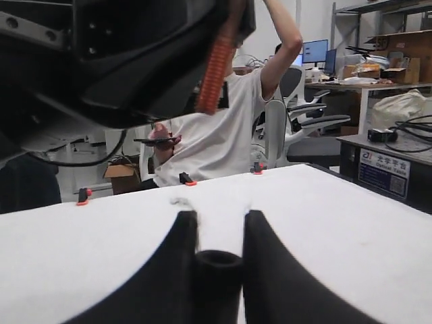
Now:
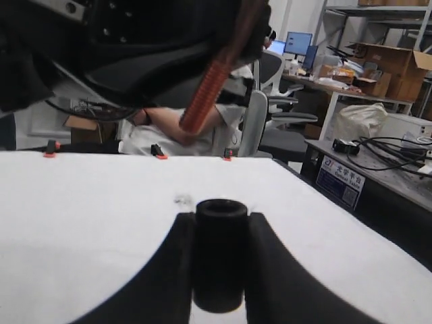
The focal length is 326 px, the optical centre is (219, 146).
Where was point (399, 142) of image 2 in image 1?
out of view
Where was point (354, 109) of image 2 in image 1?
[389, 101]
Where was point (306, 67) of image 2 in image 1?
[329, 72]
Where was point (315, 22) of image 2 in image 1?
[328, 28]
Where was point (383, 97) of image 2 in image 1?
[417, 83]
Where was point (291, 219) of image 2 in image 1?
[334, 220]
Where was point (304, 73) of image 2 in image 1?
[328, 78]
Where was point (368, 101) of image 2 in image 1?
[401, 90]
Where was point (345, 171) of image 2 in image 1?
[386, 160]
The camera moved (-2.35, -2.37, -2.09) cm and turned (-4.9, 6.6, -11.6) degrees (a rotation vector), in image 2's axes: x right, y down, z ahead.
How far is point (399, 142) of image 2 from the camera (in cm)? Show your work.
In image 1: out of view, so can't triangulate
Depth by eye ≈ 79.5 cm
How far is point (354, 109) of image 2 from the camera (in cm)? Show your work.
In image 1: (389, 101)
Lens distortion: small
With the camera's turn undone = (389, 101) rotated by (4.9, -6.6, 11.6) degrees = (353, 106)
Disparity in y = 106 − 109 = -3 px, too small to triangulate
Depth by eye ≈ 308.2 cm
